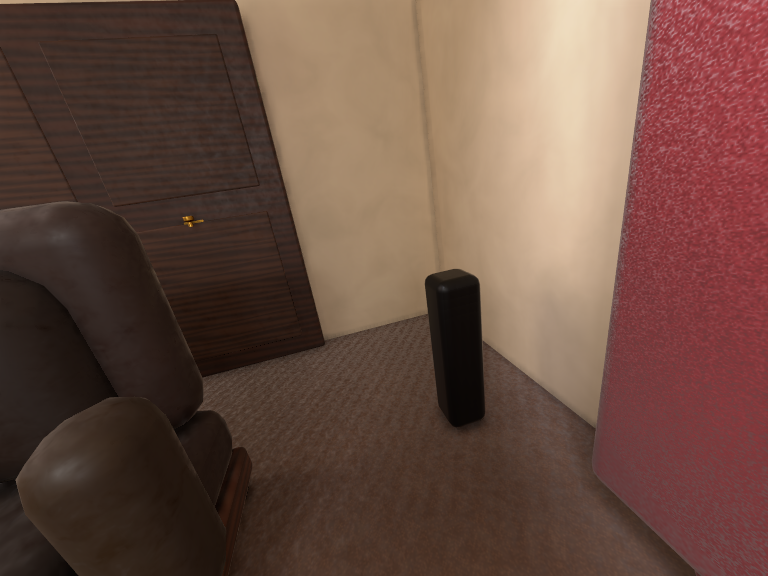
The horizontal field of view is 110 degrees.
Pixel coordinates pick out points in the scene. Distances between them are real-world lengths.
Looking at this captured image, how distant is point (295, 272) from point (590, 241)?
1.641m

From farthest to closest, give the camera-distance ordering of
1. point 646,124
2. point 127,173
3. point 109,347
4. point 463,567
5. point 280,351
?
point 280,351, point 127,173, point 463,567, point 109,347, point 646,124

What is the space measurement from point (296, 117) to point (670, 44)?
178.0 centimetres

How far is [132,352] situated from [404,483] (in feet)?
3.237

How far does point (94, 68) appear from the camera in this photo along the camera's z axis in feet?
4.470

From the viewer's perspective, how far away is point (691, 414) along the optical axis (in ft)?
1.717

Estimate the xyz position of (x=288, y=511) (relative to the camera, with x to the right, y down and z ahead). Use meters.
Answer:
(-0.350, 0.820, 0.994)

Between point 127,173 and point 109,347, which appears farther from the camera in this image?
point 127,173

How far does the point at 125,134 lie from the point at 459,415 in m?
2.223

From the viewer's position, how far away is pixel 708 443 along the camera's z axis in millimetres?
508

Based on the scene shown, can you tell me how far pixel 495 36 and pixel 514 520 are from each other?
6.031ft

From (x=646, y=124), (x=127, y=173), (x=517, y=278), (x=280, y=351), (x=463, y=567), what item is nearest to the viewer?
(x=646, y=124)

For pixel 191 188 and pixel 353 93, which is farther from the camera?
pixel 353 93

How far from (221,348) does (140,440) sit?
156.5 cm

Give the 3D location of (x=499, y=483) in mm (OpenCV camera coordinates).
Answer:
(414, 701, 972)

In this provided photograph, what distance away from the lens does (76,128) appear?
1.413m

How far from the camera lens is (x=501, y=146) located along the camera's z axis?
126.9 centimetres

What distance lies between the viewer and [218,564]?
25.16 inches

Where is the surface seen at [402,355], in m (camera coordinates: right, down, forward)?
(0.125, 0.454, 1.825)

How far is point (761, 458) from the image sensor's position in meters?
0.443

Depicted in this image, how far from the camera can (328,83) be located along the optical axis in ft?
5.626

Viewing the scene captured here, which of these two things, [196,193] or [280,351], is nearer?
[196,193]

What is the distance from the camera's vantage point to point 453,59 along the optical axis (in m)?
1.469
